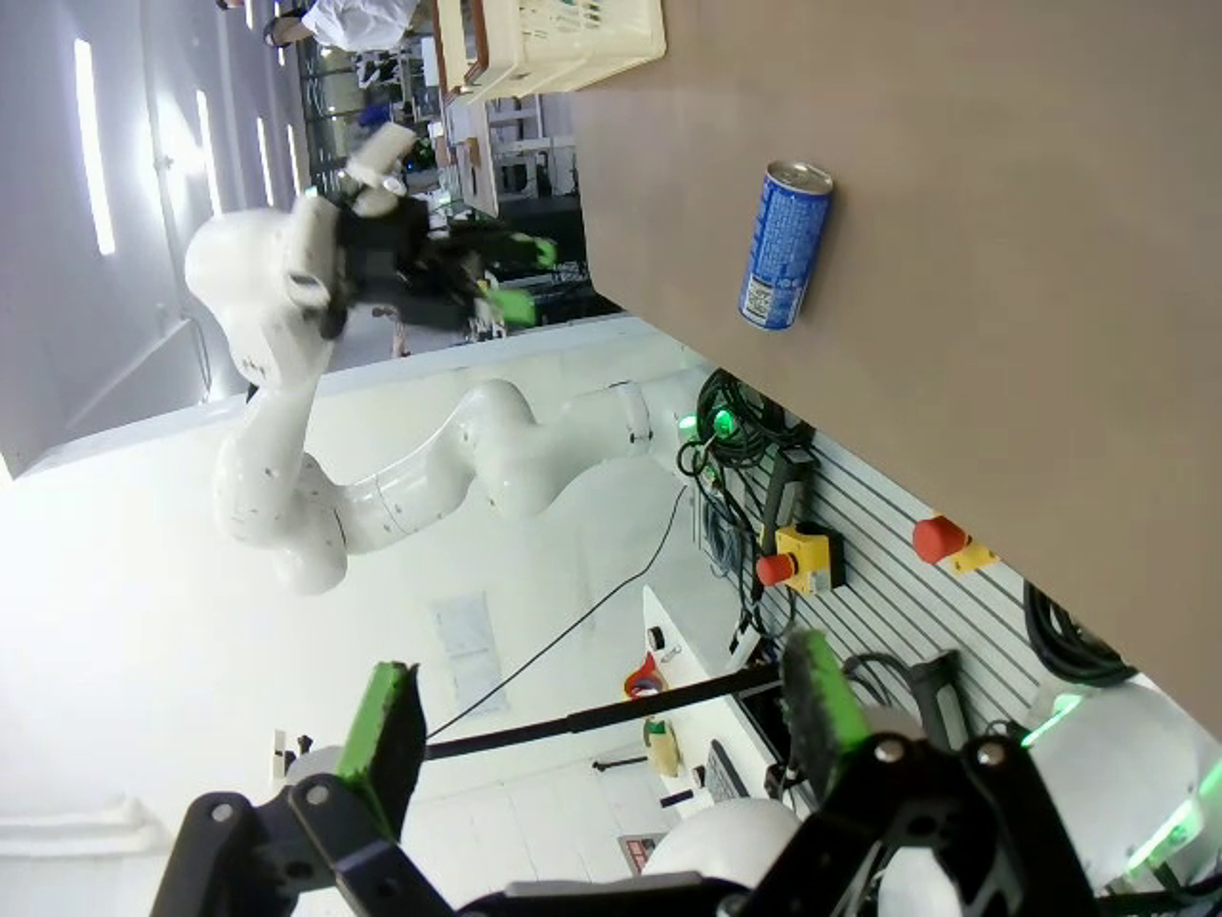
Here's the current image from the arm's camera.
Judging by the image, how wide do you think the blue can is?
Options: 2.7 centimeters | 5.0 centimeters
5.0 centimeters

